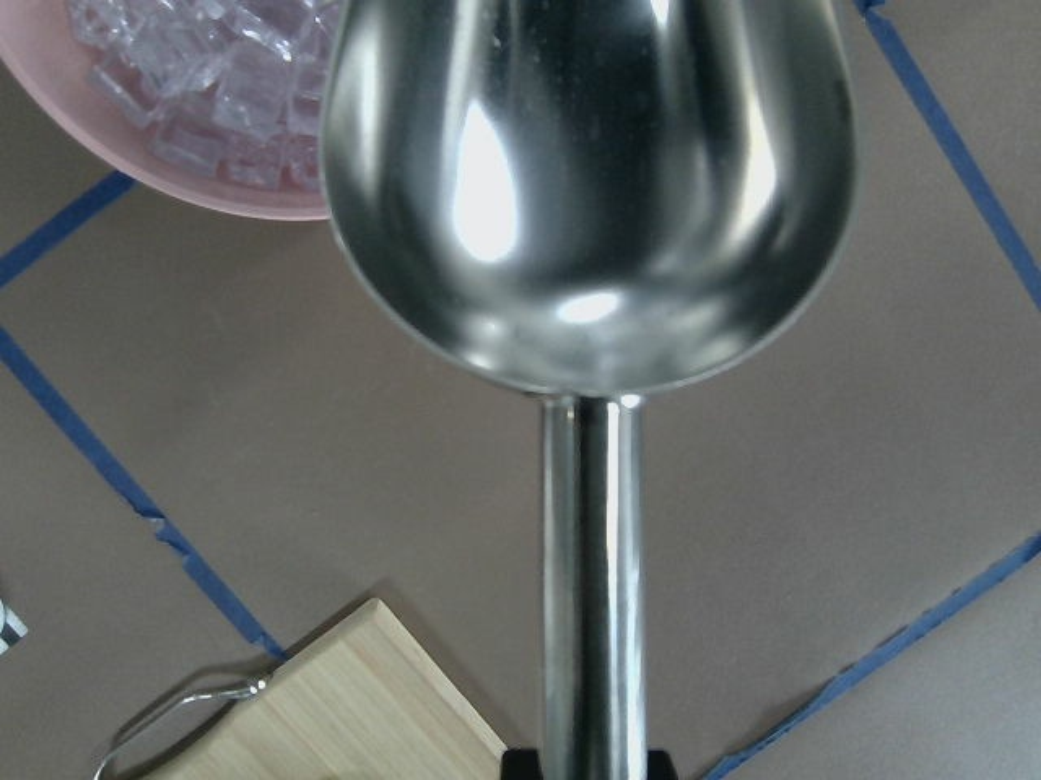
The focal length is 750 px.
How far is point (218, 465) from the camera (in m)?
0.343
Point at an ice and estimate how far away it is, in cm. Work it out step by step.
Location: (254, 80)
Edge pixels: (242, 132), (263, 47)
Size in pixels = sqrt((263 - 242)^2 + (132 - 47)^2) = 88 px
Physical size ≈ 3.0 cm
Distance from the camera = focal length * physical size / size in pixels = 750 * 3.0 / 88 = 25.6 cm
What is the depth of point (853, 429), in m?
0.361
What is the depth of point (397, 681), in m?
0.346
